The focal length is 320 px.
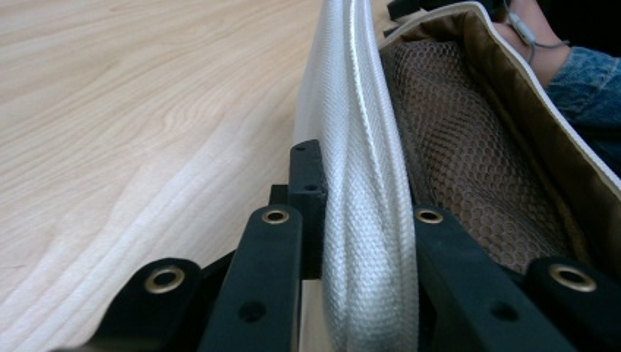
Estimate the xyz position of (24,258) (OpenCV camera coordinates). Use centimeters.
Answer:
(-15.2, 4.4, 16.8)

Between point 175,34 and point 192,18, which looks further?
point 192,18

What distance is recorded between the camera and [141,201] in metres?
0.202

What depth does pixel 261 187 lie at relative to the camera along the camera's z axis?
0.759 feet

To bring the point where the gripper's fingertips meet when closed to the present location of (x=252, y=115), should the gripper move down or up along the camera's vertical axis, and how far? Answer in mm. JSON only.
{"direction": "up", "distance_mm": 53}

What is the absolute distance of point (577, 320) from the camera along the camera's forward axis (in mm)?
53

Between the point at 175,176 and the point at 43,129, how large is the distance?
0.302 ft

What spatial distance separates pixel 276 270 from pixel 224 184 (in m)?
0.173

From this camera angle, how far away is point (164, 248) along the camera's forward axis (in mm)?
190

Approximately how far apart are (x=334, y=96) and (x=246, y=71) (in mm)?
221

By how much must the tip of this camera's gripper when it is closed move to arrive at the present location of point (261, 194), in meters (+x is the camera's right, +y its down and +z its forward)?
(-0.045, 0.011, 0.116)

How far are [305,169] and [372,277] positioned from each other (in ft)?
0.116

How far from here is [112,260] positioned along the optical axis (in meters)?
0.179

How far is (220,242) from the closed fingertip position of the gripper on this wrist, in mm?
118

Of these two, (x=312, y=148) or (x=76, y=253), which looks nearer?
(x=312, y=148)

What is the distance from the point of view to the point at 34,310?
157mm

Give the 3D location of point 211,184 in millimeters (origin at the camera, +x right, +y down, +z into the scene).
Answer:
(-69, 5, 222)

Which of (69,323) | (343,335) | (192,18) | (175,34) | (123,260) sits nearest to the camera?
(343,335)

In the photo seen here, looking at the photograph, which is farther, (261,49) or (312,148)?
(261,49)

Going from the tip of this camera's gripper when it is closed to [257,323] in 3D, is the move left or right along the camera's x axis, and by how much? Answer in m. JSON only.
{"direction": "left", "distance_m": 0.018}

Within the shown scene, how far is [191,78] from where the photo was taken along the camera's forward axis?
274mm

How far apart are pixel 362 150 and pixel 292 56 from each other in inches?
10.59

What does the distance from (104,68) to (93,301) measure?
18.5 centimetres

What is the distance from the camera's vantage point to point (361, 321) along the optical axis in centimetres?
7.0

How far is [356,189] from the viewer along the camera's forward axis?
0.281 ft

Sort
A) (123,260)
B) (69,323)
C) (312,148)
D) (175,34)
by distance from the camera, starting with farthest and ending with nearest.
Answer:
(175,34), (123,260), (69,323), (312,148)

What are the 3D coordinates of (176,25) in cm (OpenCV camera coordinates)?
(-13.1, -14.7, 30.8)
